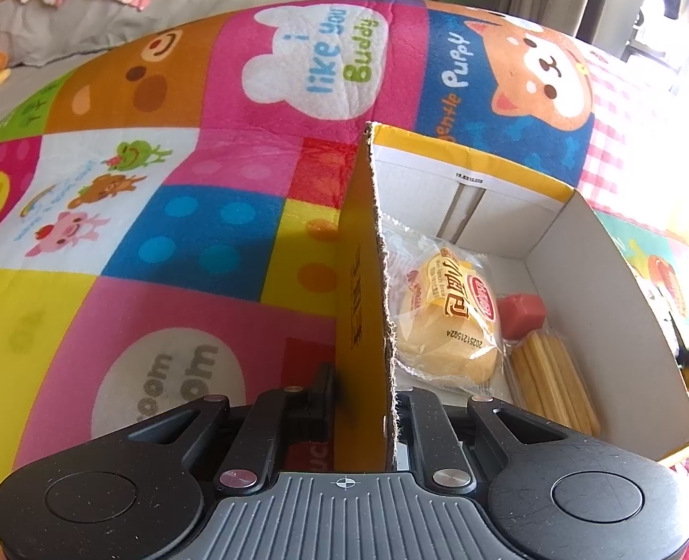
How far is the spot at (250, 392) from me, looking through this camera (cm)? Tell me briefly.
15.3 cm from the camera.
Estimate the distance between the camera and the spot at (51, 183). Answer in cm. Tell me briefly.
Looks like 26.5 cm.
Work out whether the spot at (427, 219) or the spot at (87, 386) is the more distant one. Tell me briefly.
The spot at (427, 219) is the more distant one.
